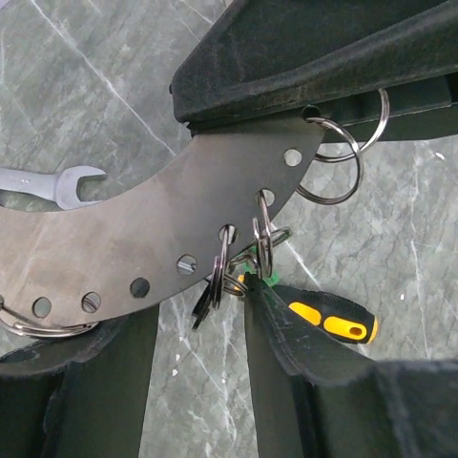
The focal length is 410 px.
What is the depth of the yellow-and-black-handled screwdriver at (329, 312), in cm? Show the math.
Real span: about 7.6 cm
Edges: (274, 285), (375, 335)
Apparent span = sqrt((375 - 274)^2 + (335 - 285)^2) = 113 px
Depth = focal length * real span / apparent span = 410 * 7.6 / 113 = 27.6 cm
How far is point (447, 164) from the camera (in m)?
0.35
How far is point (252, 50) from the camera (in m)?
0.09
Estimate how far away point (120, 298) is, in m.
0.09
